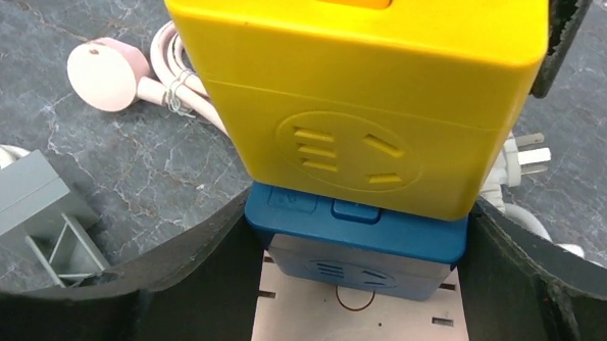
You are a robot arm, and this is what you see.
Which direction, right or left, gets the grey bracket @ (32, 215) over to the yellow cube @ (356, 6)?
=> right
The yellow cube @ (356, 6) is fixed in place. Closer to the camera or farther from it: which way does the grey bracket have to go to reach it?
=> closer
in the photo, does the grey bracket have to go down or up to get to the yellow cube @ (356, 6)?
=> up
